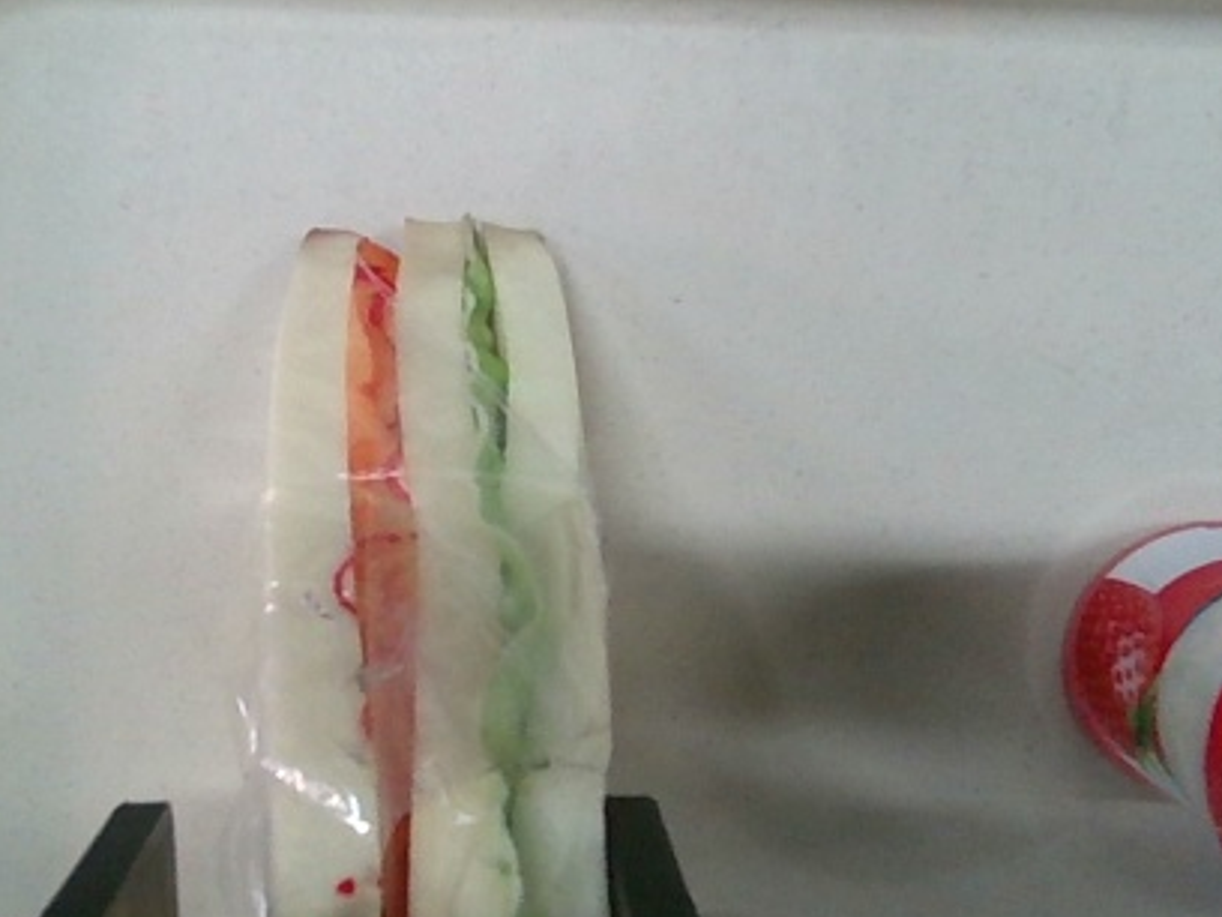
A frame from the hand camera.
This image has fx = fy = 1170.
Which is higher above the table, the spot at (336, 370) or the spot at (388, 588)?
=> The spot at (388, 588).
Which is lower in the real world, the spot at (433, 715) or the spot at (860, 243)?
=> The spot at (860, 243).
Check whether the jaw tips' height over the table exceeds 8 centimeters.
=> No.
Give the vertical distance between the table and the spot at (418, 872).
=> 10.1 centimeters.
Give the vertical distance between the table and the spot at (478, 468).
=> 7.7 centimeters.
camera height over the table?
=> 22.1 centimeters.
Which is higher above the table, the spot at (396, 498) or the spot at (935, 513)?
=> The spot at (396, 498).
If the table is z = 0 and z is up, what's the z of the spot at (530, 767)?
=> 9.3 centimeters.
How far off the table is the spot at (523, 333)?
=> 5.8 centimeters.
